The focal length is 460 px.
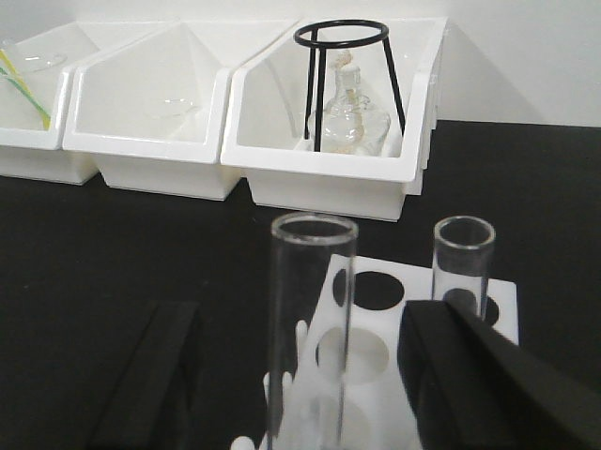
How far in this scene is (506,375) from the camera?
3.06 inches

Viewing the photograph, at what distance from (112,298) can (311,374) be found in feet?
0.82

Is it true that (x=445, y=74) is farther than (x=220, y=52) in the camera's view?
No

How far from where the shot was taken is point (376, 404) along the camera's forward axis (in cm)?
14.0

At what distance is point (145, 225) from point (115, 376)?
0.34m

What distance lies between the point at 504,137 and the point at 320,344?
438 millimetres

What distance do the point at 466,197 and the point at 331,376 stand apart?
0.31m

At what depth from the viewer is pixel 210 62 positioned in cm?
57.2

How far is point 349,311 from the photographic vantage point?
0.12 metres

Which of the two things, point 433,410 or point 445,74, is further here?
point 445,74

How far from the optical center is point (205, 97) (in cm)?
58.8

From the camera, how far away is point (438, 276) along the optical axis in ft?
0.43

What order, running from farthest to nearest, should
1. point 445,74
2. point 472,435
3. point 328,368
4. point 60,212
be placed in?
1. point 445,74
2. point 60,212
3. point 328,368
4. point 472,435

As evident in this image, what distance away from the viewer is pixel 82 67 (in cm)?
42.8

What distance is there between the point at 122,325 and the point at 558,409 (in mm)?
289

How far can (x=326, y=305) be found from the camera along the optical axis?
4.41 inches

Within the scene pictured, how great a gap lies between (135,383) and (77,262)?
1.064 feet

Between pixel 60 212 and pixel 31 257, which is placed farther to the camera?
pixel 60 212

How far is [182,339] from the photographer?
94mm

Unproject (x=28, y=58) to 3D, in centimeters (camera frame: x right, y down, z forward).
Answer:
(-31.0, -17.3, 53.5)

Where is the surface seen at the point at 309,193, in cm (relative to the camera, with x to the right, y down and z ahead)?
(0.8, -1.4, 38.5)

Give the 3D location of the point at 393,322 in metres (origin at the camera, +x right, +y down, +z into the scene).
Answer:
(0.034, 0.040, 0.167)

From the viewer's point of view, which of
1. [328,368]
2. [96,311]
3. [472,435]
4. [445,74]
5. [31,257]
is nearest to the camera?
[472,435]
